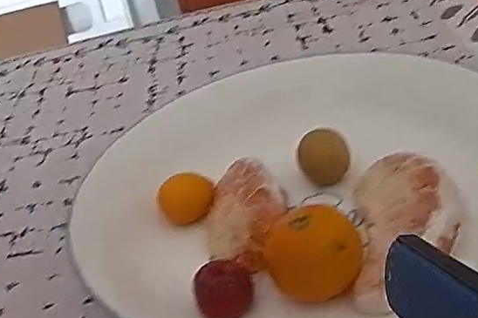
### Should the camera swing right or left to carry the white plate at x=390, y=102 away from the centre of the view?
left

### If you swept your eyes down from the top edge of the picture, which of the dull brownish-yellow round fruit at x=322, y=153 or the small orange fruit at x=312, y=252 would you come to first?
the dull brownish-yellow round fruit

